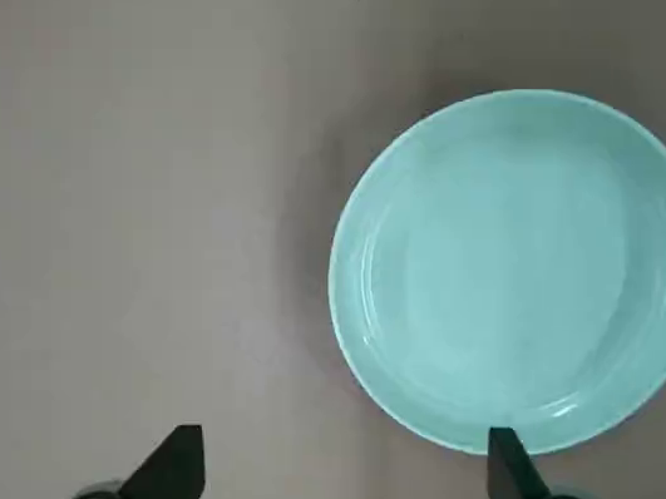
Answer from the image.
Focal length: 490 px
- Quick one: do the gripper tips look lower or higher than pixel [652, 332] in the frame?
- lower
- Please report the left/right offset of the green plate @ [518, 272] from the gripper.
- 8.7 centimeters right
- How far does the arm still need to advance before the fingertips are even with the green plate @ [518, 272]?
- 12.6 centimeters
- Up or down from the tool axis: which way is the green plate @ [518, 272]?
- up
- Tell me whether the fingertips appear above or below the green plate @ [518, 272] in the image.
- below
